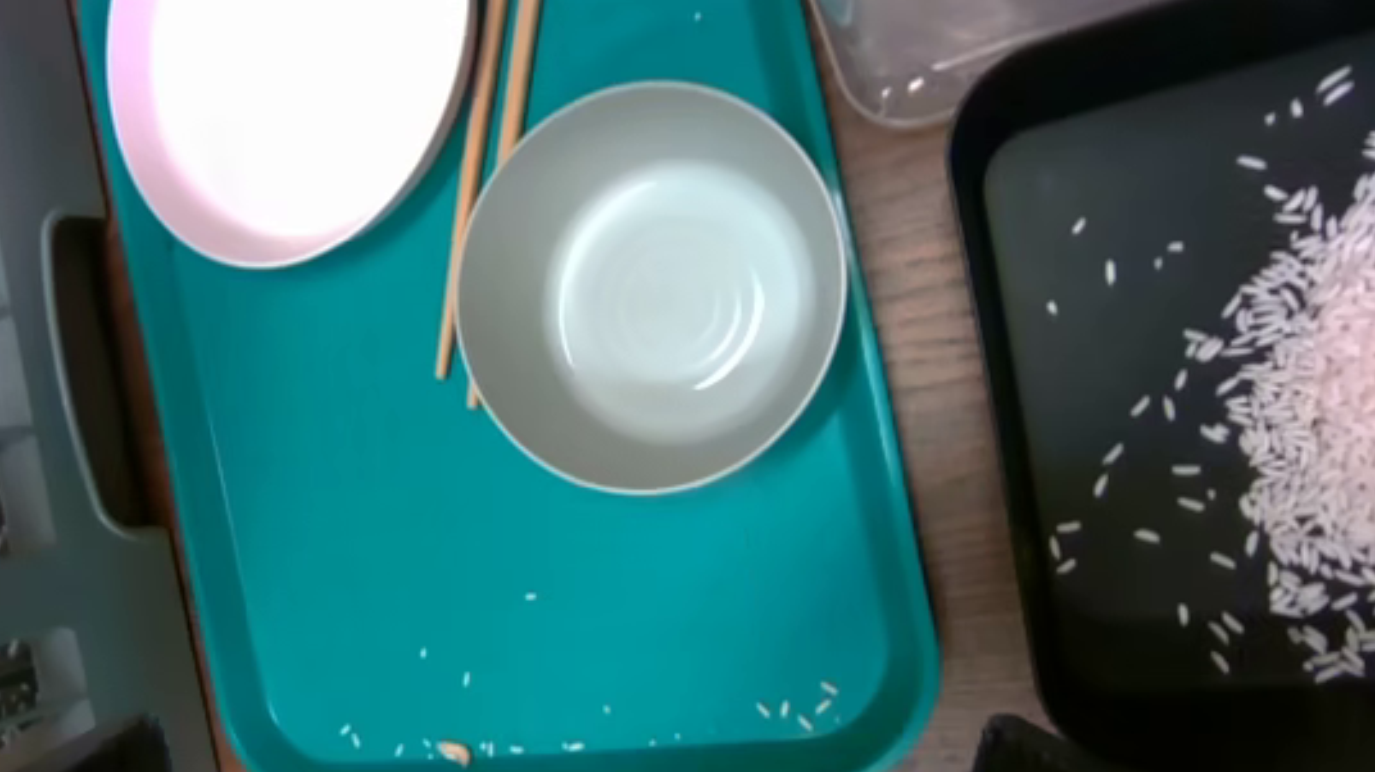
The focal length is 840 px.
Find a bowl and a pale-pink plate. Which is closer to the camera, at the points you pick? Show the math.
Bowl: pixel (657, 255), depth: about 28.3 cm
Pale-pink plate: pixel (286, 96), depth: about 34.8 cm
Depths: 28.3 < 34.8
Answer: bowl
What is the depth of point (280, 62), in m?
0.348
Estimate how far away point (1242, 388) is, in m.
0.223
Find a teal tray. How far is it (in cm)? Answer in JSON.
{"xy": [452, 598], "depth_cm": 33.2}
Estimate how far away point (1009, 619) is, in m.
0.252
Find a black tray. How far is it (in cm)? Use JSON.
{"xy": [1158, 85], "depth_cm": 22.4}
